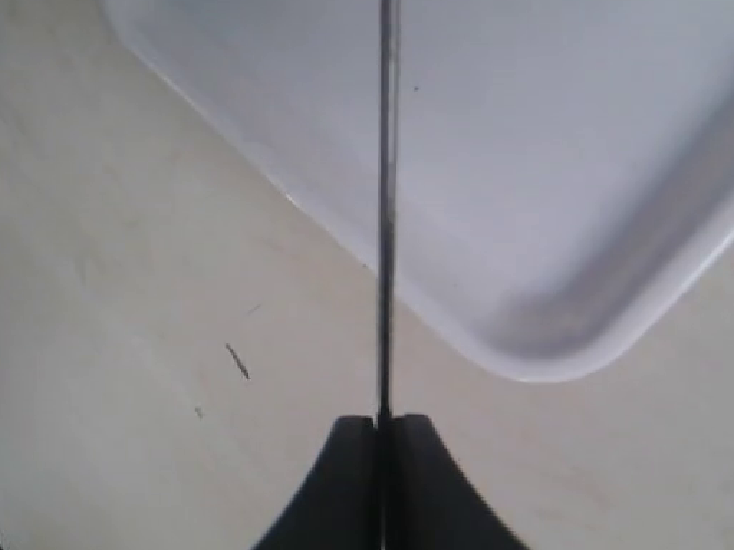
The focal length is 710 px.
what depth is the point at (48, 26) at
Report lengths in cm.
About 25.7 centimetres
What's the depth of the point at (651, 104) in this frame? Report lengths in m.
About 0.152 metres
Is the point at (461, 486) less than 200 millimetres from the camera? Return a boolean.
True
